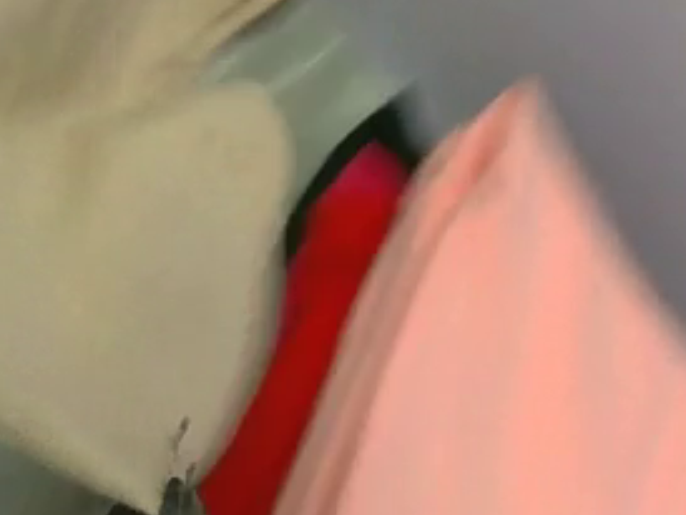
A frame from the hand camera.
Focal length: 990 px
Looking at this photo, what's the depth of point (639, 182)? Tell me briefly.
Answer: Measured from the camera, point (639, 182) is 44.1 centimetres away.
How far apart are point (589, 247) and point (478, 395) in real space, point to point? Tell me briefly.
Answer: The direct distance between point (589, 247) and point (478, 395) works out to 8.1 centimetres.
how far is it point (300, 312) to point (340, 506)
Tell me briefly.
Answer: A straight line from point (300, 312) to point (340, 506) would be 9.4 centimetres long.
